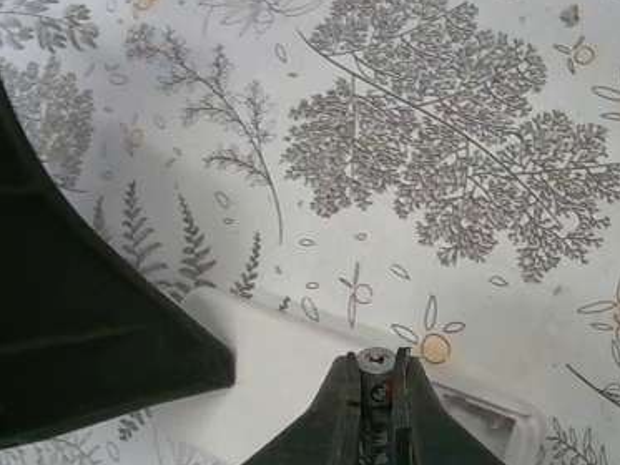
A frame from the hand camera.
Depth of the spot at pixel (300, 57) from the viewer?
25.0 centimeters
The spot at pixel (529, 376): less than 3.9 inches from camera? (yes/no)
No
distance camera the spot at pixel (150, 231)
27.5 centimeters
